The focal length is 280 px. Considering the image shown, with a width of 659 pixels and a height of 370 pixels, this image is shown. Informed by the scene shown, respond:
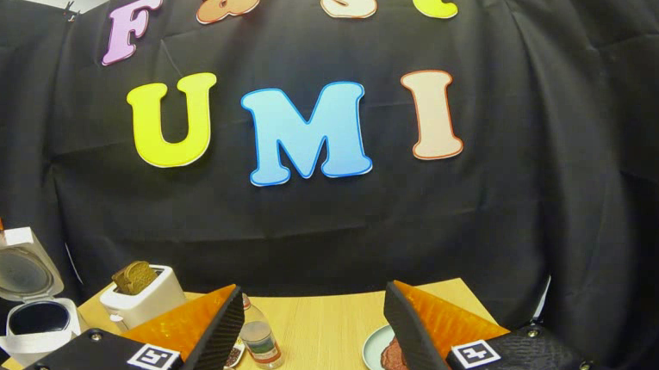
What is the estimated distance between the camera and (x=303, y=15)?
0.753 metres

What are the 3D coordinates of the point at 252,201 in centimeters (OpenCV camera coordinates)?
(-22.4, 5.7, 79.6)

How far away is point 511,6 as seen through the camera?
68.9 cm

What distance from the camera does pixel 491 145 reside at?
77.3 cm

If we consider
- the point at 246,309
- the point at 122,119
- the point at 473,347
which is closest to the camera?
the point at 473,347

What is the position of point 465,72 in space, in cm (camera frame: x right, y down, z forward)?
(45.3, -40.7, 76.7)

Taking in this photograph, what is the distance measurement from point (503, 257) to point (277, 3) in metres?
1.242

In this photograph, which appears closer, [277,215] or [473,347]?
[473,347]

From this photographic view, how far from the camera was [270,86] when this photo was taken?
0.773 m

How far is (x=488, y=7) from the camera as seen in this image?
73.3cm

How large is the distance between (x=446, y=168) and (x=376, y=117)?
27.3 centimetres

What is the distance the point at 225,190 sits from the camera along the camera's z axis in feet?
2.604

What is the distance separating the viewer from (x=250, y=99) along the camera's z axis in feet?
2.526

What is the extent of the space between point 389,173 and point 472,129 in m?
0.315

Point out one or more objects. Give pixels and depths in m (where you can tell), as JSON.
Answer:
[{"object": "rice cooker", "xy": [34, 305]}, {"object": "toaster", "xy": [143, 299], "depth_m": 0.453}, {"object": "dark grey inner lid", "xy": [15, 272]}, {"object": "plate", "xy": [375, 354], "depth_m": 0.441}]

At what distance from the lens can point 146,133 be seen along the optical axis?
0.752 metres

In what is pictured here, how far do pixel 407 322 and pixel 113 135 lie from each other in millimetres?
1015

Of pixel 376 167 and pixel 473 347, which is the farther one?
pixel 376 167
